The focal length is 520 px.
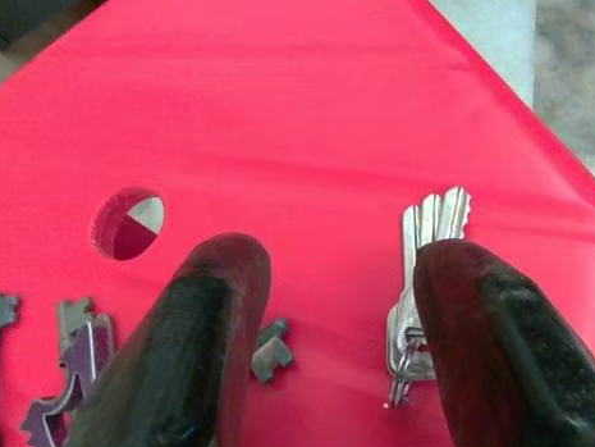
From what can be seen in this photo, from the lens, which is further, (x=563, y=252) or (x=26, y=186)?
(x=26, y=186)

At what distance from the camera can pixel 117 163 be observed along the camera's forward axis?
0.197m

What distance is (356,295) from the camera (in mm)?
135

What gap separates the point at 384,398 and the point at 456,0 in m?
0.728

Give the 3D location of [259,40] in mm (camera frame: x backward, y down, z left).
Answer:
(-195, -67, 14)

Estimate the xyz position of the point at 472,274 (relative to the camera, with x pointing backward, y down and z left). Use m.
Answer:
(-0.080, 0.008, -0.028)

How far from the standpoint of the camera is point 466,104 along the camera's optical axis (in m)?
0.149

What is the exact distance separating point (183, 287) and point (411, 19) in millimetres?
136

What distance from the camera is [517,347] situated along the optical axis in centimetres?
6.0

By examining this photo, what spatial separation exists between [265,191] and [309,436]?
0.074 metres

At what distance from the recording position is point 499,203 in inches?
5.22

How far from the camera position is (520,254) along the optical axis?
5.05 inches

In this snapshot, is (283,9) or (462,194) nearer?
(462,194)

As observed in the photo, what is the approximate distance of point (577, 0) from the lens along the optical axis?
25.51 inches

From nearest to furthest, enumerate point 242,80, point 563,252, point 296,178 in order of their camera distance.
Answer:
point 563,252 → point 296,178 → point 242,80

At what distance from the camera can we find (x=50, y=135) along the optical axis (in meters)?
0.220

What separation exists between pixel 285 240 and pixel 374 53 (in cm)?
6.9

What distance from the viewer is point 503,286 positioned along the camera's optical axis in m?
0.070

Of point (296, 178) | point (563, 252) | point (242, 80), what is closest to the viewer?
point (563, 252)

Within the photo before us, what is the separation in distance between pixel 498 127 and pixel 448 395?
8.3 centimetres

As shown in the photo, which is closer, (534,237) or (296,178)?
(534,237)

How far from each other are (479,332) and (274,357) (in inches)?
2.92

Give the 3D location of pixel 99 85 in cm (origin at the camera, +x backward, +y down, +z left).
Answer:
(-22.2, -5.7, 8.1)
